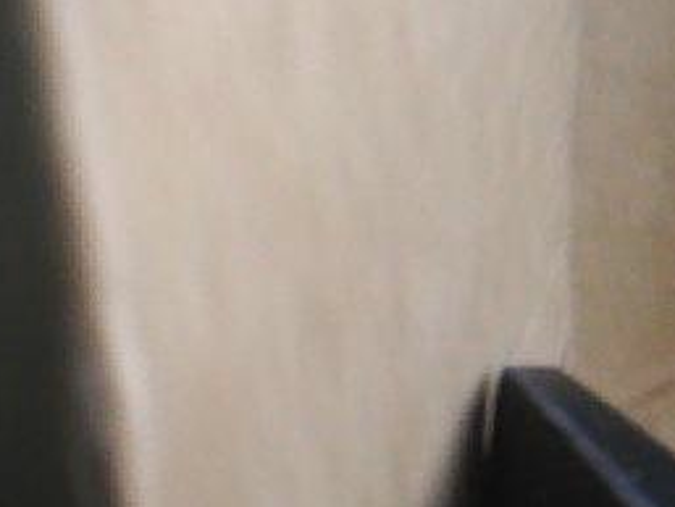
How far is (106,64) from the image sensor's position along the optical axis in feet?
0.226

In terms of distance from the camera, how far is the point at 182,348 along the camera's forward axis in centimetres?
7.8

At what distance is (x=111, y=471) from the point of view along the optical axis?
7.6cm

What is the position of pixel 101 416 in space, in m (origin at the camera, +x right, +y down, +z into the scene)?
(-0.013, 0.009, 0.074)

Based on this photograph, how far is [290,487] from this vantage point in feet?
0.306

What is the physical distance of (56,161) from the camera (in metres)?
0.068

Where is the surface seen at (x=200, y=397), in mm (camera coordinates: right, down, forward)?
(-8, 9, 81)

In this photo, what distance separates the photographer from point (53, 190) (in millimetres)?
69

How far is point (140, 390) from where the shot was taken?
7.5 centimetres

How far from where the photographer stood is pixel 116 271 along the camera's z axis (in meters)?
0.072

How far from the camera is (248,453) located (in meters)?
0.087
